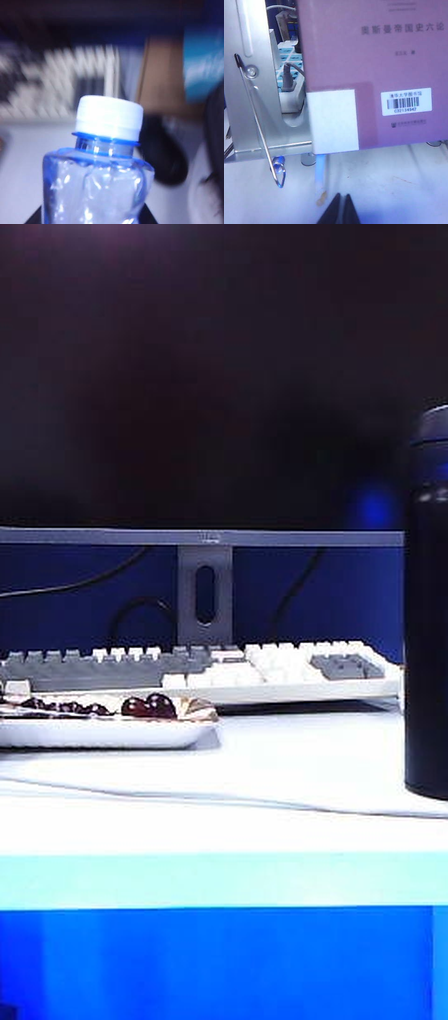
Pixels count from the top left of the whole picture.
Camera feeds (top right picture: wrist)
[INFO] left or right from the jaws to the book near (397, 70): Right.
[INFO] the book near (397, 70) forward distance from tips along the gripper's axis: 3.2in.
